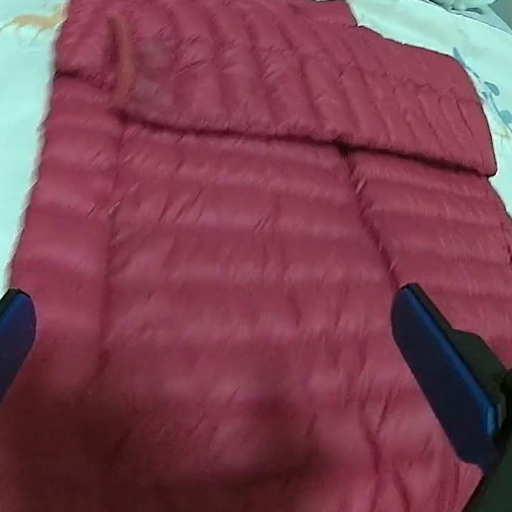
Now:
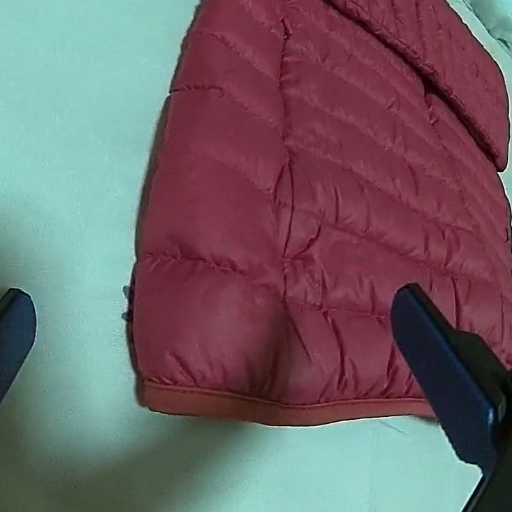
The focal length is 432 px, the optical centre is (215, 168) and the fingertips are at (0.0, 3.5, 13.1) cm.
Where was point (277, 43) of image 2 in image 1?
[103, 227]
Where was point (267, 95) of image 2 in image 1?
[87, 297]
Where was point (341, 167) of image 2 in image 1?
[173, 342]
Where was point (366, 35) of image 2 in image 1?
[236, 142]
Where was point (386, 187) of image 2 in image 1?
[241, 336]
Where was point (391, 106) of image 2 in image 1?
[263, 223]
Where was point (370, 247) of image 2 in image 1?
[209, 418]
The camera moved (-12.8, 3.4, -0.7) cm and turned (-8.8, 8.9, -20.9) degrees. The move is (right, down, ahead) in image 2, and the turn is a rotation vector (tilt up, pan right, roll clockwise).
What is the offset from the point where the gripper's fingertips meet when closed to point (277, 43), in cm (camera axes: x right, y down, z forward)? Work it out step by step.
Same point in image 1: (103, 227)
Lens distortion: small
Corrected for the turn = (103, 227) rotated by (8.8, -8.9, 20.9) degrees = (27, 104)
Parallax in x = 27 - 277 = -250 px
Pixels from centre = 27 - 215 = -188 px
Depth = (focal length * move right - pixels from centre * move ahead) / parallax = (432 * (-12.8) - (-188) * (-0.7)) / (-250) = (-5529.6 - 131.6) / (-250) = -5661.2 / (-250) = 22.6 cm
Right of the camera ~ 3.4 cm
Down from the camera ~ -6.8 cm
Offset = (right, down, depth) - fingertips = (3.4, -6.8, 22.6) - (0.0, 3.5, 13.1) = (3.4, -10.3, 9.5) cm
Between the fingers? no
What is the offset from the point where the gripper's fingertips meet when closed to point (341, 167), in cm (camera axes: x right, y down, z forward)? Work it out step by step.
Same point in image 1: (173, 342)
Lens distortion: large, but it mostly cancels out here
Corrected for the turn = (173, 342) rotated by (8.8, -8.9, 20.9) degrees = (61, 237)
Parallax in x = 61 - 341 = -280 px
Pixels from centre = 61 - 215 = -154 px
Depth = (focal length * move right - pixels from centre * move ahead) / parallax = (432 * (-12.8) - (-154) * (-0.7)) / (-280) = (-5529.6 - 107.8) / (-280) = -5637.4 / (-280) = 20.1 cm
Right of the camera = (x - centre x) * depth / focal length = (341 - 215) * 20.1 / 432 = 5.9 cm
Down from the camera = (y - centre y) * depth / focal length = (167 - 168) * 20.1 / 432 = 0.0 cm
Offset = (right, down, depth) - fingertips = (5.9, 0.0, 20.1) - (0.0, 3.5, 13.1) = (5.9, -3.5, 7.0) cm
Between the fingers? no
